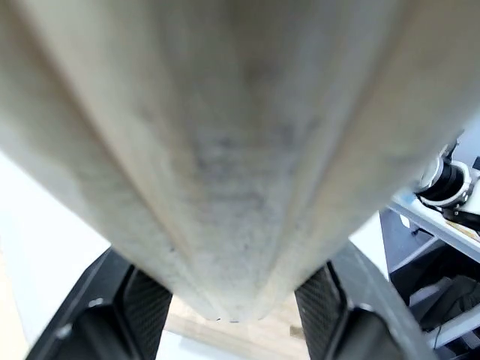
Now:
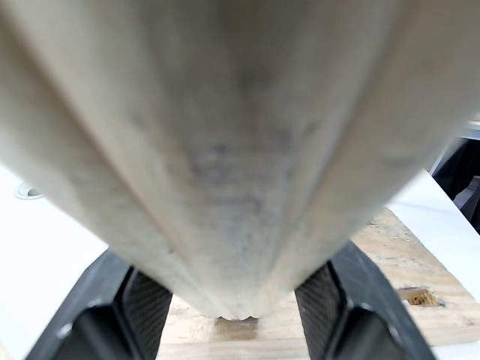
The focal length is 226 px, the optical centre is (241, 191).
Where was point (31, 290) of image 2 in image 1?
[36, 223]
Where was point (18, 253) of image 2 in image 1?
[35, 191]
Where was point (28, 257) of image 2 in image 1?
[41, 197]
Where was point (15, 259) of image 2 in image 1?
[31, 195]
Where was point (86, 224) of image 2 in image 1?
on the gripper
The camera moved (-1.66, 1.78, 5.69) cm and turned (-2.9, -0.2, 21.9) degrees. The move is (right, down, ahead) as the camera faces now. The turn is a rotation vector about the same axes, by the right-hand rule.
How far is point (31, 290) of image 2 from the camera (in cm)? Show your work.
In image 1: (36, 223)
Lens distortion: small
With the camera's turn undone = (36, 223) rotated by (2.9, 0.2, -21.9) degrees = (64, 284)
Shift in x = 64 − 31 = 33 px
Pixels from centre = 64 − 241 = -177 px
Depth = (focal length × move right − pixels from centre × move ahead) / shift = (226 × (-1.66) − (-177) × 5.69) / 33 = (-375.16 − (-1007.13)) / 33 = 631.97 / 33 = 19.2 cm
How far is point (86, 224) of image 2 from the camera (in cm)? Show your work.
In image 1: it moves with the camera, so can't triangulate
Depth by eye ≈ 4.8 cm
